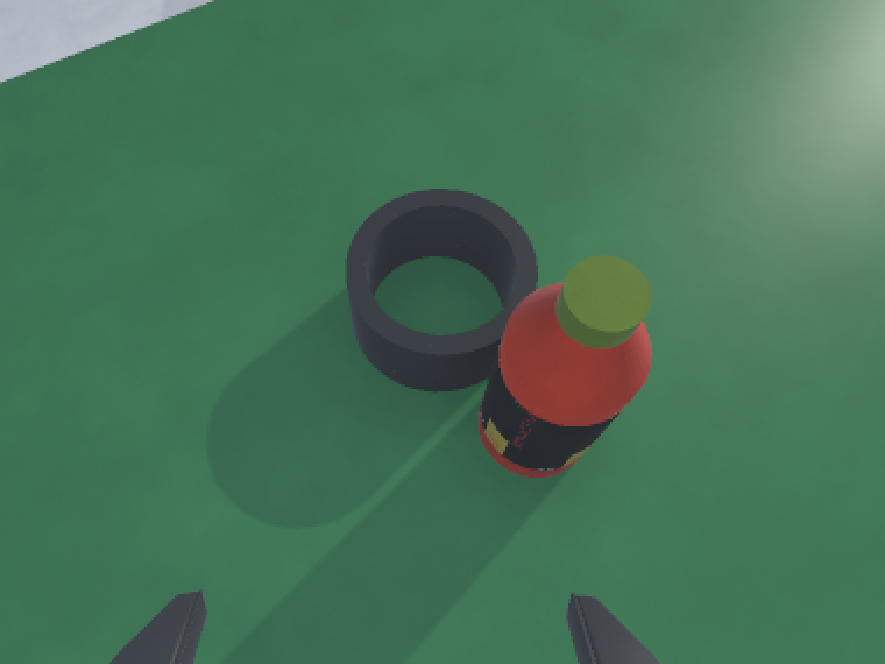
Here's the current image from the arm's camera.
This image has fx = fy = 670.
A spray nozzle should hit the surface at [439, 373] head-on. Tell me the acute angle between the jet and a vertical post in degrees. 90°
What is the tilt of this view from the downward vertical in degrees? 27°
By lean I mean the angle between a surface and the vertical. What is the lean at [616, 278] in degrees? 90°
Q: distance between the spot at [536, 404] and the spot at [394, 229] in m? 0.144 m
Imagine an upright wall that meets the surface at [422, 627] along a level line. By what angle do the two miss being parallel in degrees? 90°
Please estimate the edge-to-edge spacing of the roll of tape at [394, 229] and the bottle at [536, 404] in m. 0.006 m
